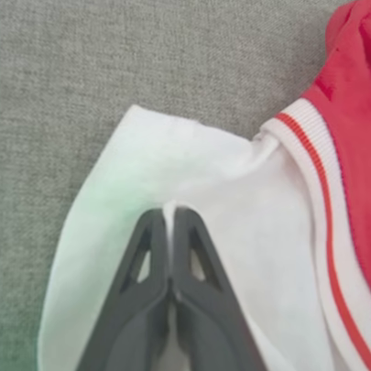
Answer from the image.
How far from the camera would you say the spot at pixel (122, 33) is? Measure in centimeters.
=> 13.7 cm
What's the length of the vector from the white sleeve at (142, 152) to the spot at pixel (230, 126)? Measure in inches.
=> 1.3 in
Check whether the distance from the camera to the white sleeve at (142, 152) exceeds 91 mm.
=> Yes
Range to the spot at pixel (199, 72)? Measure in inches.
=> 5.6 in
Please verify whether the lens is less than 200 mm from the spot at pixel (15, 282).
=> Yes
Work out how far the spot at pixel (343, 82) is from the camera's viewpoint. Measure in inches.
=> 6.1 in
